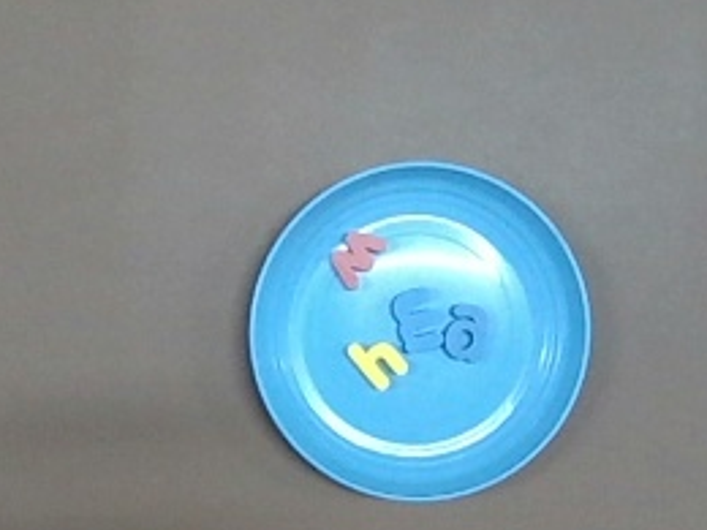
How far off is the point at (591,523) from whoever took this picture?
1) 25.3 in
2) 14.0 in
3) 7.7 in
1) 25.3 in

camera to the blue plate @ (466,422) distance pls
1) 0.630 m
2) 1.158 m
1) 0.630 m

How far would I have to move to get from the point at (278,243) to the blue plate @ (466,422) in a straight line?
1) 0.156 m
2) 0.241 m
1) 0.156 m

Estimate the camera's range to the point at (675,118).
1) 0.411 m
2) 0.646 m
2) 0.646 m

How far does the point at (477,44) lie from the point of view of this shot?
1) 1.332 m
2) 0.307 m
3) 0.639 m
3) 0.639 m

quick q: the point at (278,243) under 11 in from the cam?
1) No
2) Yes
1) No

